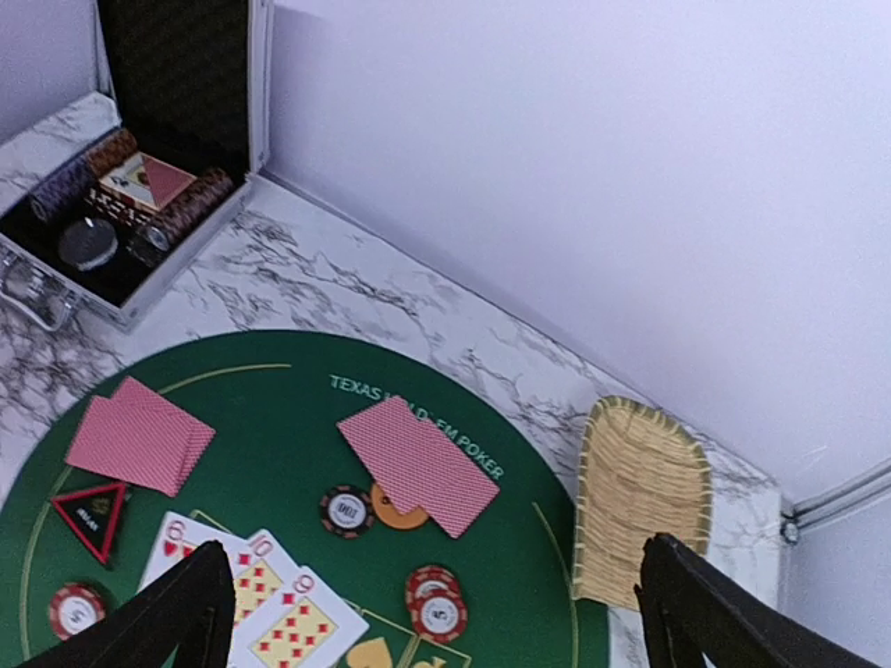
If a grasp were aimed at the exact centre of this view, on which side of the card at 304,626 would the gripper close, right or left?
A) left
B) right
B) right

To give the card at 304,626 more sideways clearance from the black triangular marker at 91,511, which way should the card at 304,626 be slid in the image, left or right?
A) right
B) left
A) right

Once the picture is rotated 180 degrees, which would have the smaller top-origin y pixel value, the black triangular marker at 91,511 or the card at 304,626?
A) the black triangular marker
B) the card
B) the card

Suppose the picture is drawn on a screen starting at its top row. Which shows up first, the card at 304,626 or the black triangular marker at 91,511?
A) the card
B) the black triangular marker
B) the black triangular marker

